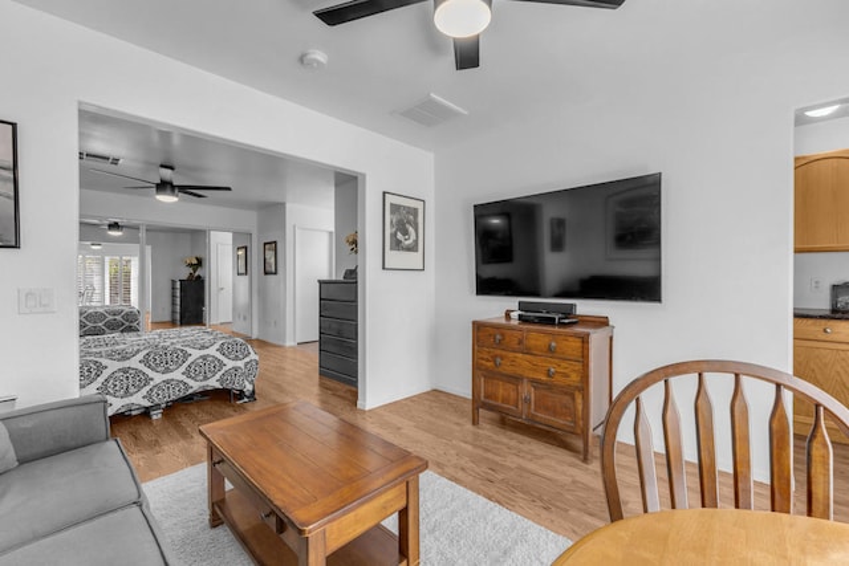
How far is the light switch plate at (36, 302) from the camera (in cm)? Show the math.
Endpoints: (17, 301), (55, 301)
Real size ≈ 18.1 cm
Apparent size = 55 - 17 = 38 px
Focal length ≈ 380 px
Distance from the camera = focal length × real size / apparent size = 380 × 18.1 / 38 = 181.0 cm
